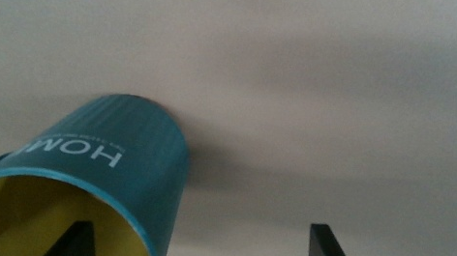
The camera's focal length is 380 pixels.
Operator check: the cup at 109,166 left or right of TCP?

Left

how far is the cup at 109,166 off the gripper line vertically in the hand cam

Up: 1.5 in

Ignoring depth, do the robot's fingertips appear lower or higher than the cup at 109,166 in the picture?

Lower

